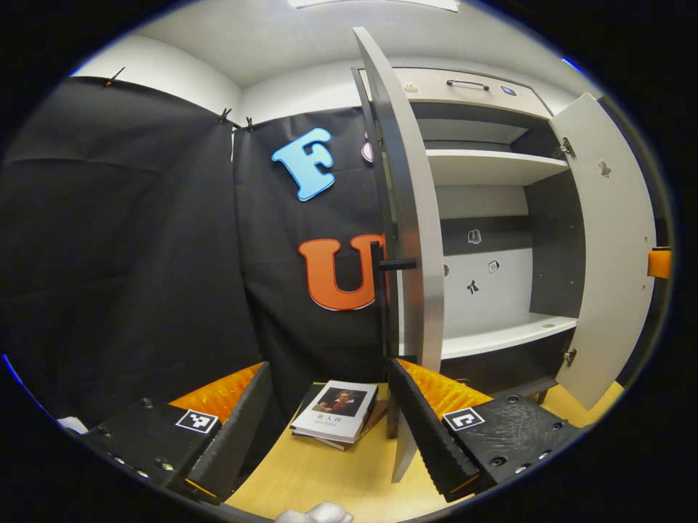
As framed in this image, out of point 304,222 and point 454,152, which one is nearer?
point 454,152

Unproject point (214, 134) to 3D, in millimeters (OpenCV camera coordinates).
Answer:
(-513, -575, 670)

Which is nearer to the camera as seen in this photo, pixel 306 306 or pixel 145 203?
pixel 145 203

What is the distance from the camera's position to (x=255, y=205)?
84.2 centimetres

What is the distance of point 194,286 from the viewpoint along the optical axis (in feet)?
1.934

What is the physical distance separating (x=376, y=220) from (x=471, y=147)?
472mm

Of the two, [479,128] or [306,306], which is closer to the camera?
[479,128]

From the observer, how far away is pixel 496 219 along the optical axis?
0.605m

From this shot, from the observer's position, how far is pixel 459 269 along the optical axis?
633 millimetres

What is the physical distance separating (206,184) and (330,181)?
1.549 ft

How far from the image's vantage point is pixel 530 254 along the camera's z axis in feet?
1.951

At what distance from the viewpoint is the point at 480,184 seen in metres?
0.592

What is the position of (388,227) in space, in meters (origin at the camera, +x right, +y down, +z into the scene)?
(0.065, -0.062, 0.370)

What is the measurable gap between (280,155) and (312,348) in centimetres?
93.1

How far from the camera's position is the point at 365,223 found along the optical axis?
876mm

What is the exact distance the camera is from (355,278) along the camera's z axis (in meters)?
0.877

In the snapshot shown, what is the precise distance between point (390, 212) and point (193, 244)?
59.6cm
